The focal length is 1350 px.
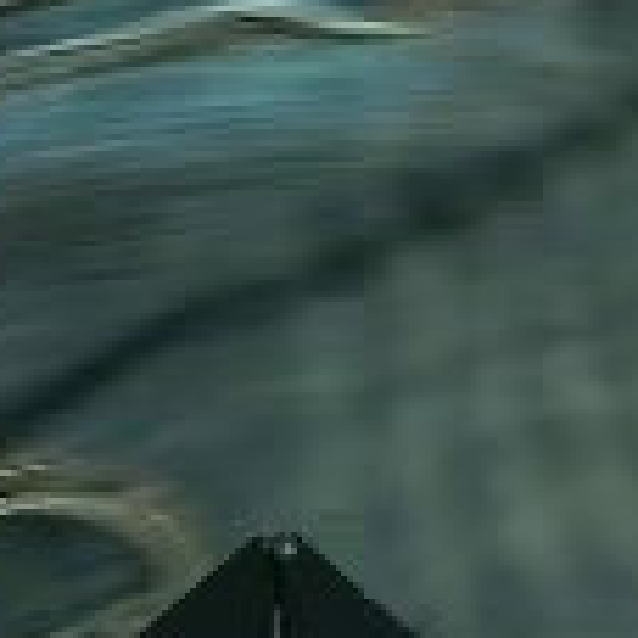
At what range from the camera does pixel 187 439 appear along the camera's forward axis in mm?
286

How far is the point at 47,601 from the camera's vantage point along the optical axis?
275 millimetres

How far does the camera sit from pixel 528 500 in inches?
12.21

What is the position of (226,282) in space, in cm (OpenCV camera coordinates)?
(-2.0, -0.8, 28.9)

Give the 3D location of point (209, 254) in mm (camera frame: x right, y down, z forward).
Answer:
(-23, -14, 288)

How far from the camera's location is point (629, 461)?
316mm

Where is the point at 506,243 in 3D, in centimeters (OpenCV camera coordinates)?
(4.3, -1.7, 31.0)

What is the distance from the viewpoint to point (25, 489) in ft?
0.895

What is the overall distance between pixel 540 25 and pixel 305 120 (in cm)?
6.2

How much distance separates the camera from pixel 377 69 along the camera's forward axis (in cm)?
30.1

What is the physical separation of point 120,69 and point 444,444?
11.0cm

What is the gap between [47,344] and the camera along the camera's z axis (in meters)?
0.275

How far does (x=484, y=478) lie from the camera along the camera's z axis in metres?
0.309

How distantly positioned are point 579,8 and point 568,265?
59 mm

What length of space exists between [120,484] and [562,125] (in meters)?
0.130

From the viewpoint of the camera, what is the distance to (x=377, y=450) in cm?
30.4

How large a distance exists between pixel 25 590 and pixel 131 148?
95 millimetres

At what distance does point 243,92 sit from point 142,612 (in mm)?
114
